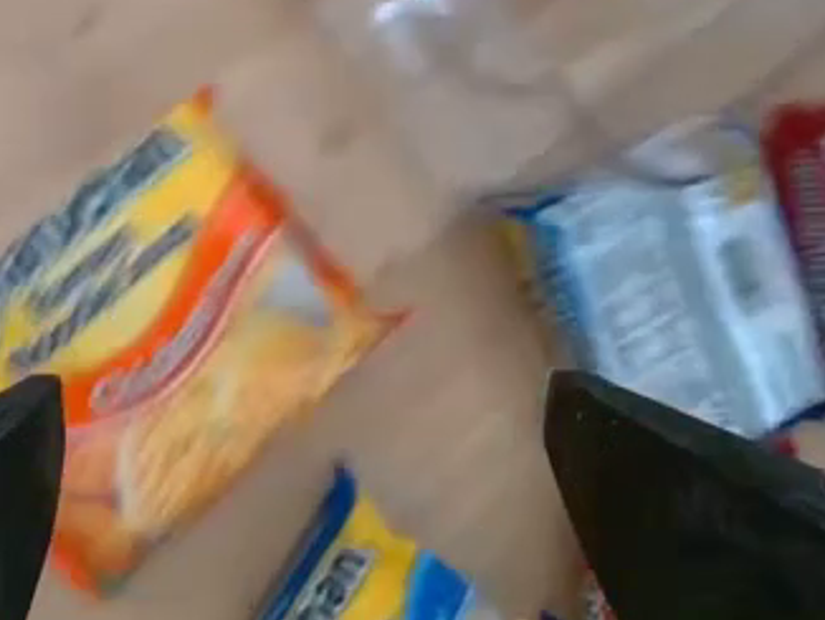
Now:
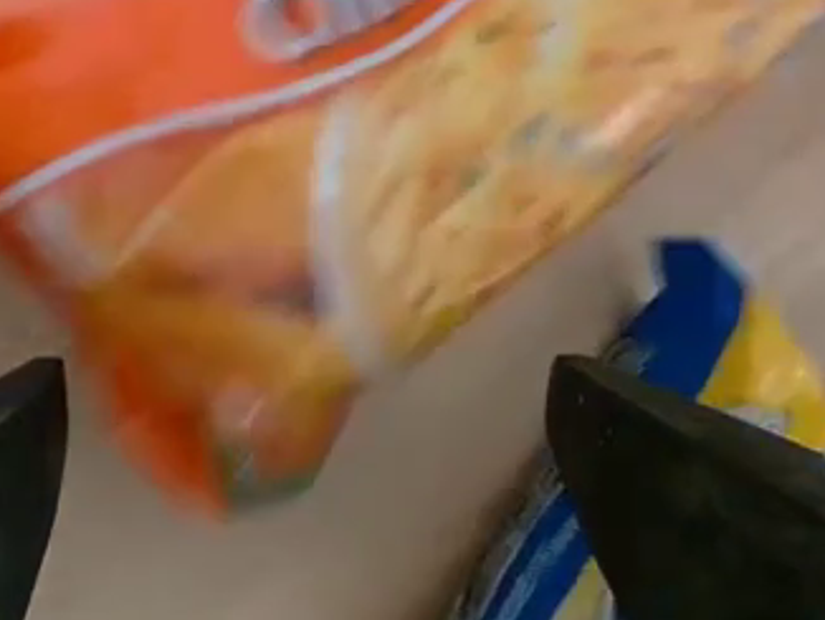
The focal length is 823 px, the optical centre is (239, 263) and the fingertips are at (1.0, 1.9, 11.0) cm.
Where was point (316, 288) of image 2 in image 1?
[117, 498]
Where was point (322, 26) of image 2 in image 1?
[119, 397]
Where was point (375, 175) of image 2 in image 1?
[141, 455]
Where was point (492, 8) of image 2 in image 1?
[192, 382]
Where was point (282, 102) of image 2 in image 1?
[105, 425]
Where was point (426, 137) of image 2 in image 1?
[166, 434]
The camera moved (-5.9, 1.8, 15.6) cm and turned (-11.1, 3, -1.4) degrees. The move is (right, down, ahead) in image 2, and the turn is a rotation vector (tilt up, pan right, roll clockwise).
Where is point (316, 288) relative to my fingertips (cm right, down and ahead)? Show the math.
Match in image 1: (117, 498)
Lens distortion: small
Corrected for the turn = (117, 498) rotated by (11.1, -3, 1.4) degrees = (74, 331)
Shift in x = 74 - 316 = -242 px
Pixels from centre = 74 - 239 = -165 px
Depth = (focal length * move right - pixels from centre * move ahead) / shift = (823 * (-5.9) - (-165) * 15.6) / (-242) = (-4855.7 - (-2574)) / (-242) = -2281.7 / (-242) = 9.4 cm
Right of the camera = (x - centre x) * depth / focal length = (316 - 239) * 9.4 / 823 = 0.9 cm
Down from the camera = (y - centre y) * depth / focal length = (288 - 263) * 9.4 / 823 = 0.3 cm
From the fingertips = (right, down, depth) - fingertips = (0.9, 0.3, 9.4) - (1.0, 1.9, 11.0) = (-0.1, -1.6, -1.6) cm
Would closing now pinch that exact spot? no
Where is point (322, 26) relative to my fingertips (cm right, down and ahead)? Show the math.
Match in image 1: (119, 397)
Lens distortion: small
Corrected for the turn = (119, 397) rotated by (11.1, -3, 1.4) degrees = (75, 233)
Shift in x = 75 - 322 = -247 px
Pixels from centre = 75 - 239 = -164 px
Depth = (focal length * move right - pixels from centre * move ahead) / shift = (823 * (-5.9) - (-164) * 15.6) / (-247) = (-4855.7 - (-2558.4)) / (-247) = -2297.3 / (-247) = 9.3 cm
Right of the camera = (x - centre x) * depth / focal length = (322 - 239) * 9.3 / 823 = 0.9 cm
Down from the camera = (y - centre y) * depth / focal length = (26 - 263) * 9.3 / 823 = -2.7 cm
From the fingertips = (right, down, depth) - fingertips = (0.9, -2.7, 9.3) - (1.0, 1.9, 11.0) = (-0.1, -4.6, -1.7) cm
Would closing now pinch that exact spot? no
